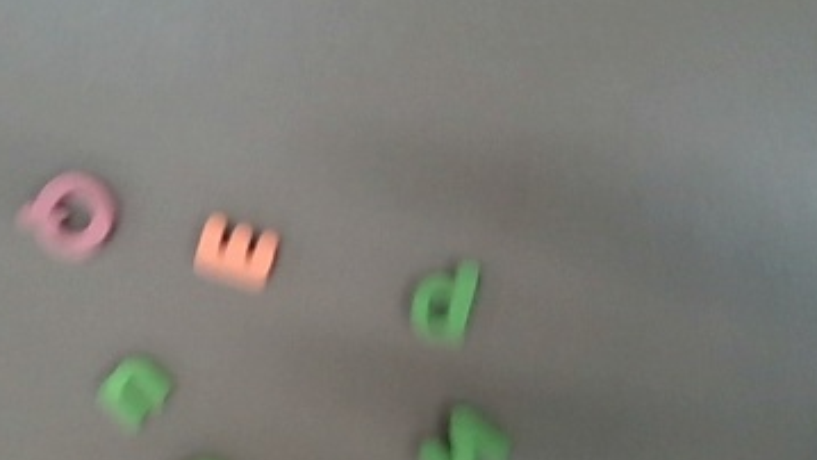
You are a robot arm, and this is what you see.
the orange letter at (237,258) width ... 33mm
